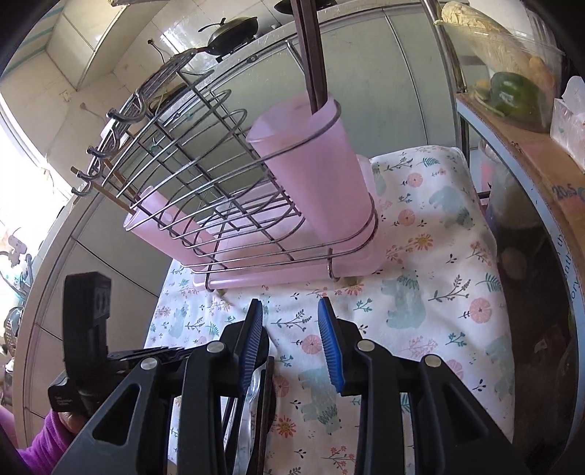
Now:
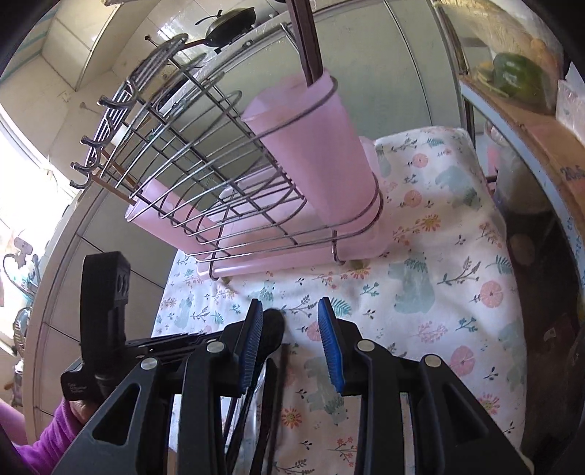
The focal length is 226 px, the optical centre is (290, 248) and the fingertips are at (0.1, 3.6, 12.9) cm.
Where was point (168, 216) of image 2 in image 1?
[167, 228]
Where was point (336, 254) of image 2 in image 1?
[331, 270]
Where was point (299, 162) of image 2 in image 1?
[300, 183]
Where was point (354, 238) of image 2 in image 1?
[349, 256]
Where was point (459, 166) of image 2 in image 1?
[453, 186]
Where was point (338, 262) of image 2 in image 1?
[333, 278]
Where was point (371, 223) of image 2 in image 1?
[366, 241]
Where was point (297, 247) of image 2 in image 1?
[294, 263]
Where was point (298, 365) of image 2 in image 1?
[293, 377]
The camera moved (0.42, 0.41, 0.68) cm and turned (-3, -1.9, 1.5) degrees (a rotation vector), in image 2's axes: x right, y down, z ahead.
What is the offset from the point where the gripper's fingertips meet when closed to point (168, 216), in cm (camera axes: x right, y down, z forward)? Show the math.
Match in image 1: (167, 228)
Lens distortion: too large to triangulate
Depth: about 20.5 cm
Right of the camera: about -12.6 cm
Down from the camera: about -3.3 cm
Offset = (right, down, depth) - fingertips = (-12.6, -3.3, 20.5) - (0.1, 3.6, 12.9) = (-12.7, -6.9, 7.6) cm
Between the fingers? no
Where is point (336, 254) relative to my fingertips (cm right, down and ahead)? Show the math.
Match in image 1: (331, 270)
Lens distortion: small
Without the rotation = (331, 270) rotated by (3, 1.9, -1.5) degrees = (339, 257)
Parallax in x = 339 - 336 = 3 px, too small to triangulate
Depth: about 19.8 cm
Right of the camera = (x - centre x) * depth / focal length = (336 - 290) * 19.8 / 226 = 4.0 cm
Down from the camera = (y - centre y) * depth / focal length = (254 - 248) * 19.8 / 226 = 0.5 cm
Offset = (right, down, depth) - fingertips = (4.0, 0.5, 19.8) - (0.1, 3.6, 12.9) = (3.9, -3.1, 6.9) cm
Between the fingers? no
